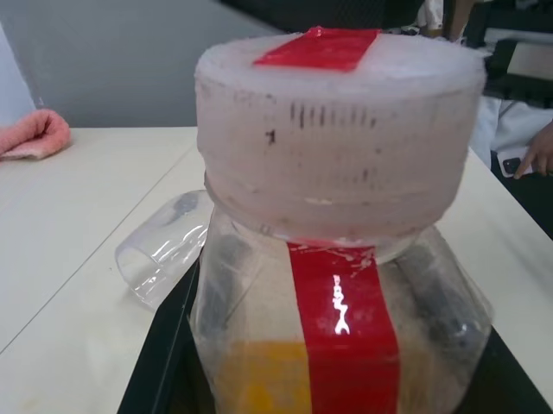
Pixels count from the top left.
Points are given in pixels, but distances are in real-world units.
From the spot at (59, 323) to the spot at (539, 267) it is 37.1 cm.
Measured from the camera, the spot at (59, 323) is 24.4 cm away.
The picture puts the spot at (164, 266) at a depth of 22.9 cm.
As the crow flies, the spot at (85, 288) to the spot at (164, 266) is 9.6 cm.
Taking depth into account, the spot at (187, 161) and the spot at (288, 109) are 44.8 cm apart.
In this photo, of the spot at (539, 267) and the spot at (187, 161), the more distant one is the spot at (187, 161).
